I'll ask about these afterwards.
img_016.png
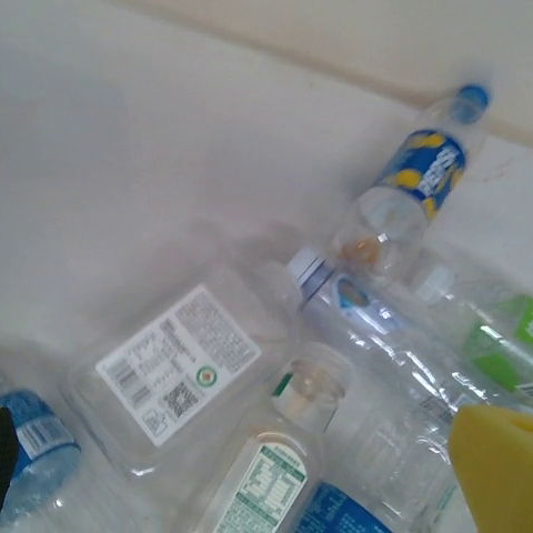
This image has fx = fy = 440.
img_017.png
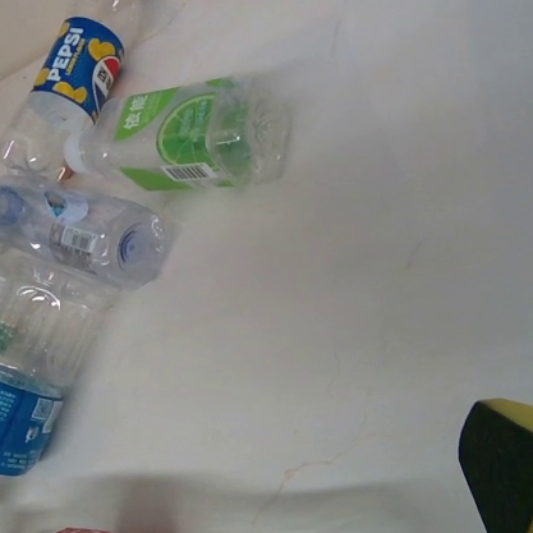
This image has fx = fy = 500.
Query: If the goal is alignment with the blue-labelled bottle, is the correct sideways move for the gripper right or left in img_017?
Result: left
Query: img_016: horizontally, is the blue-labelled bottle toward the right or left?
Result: right
